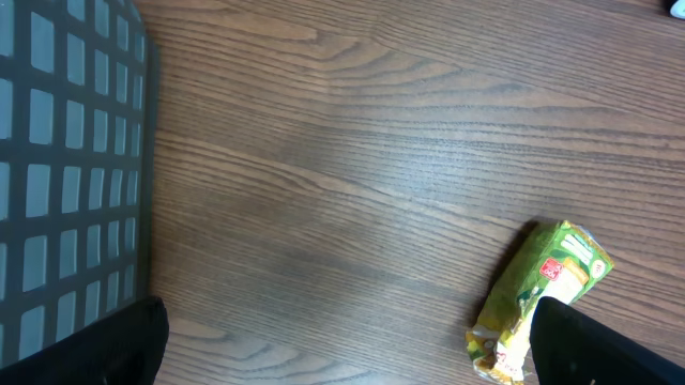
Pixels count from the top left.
Give me the range from the camera to the point at <86, 249>.
1) 35 centimetres 2) 13 centimetres 3) 58 centimetres 4) 21 centimetres
4

What depth would a depth sensor at the camera report for the point at <250, 20>?
1) 31 centimetres 2) 15 centimetres 3) 8 centimetres
1

Of the point at <148, 313> and the point at <592, 304>, is the latter farther from the camera?
1) No 2) Yes
2

closer one? the point at <177, 264> / the point at <598, 273>
1) the point at <177, 264> 2) the point at <598, 273>
2

What's the depth of the point at <333, 329> in this frame?
1) 57 centimetres 2) 31 centimetres
2

what is distance between the point at <333, 329> and the point at <177, 264>
1) 15 centimetres 2) 9 centimetres 3) 26 centimetres 4) 42 centimetres
1

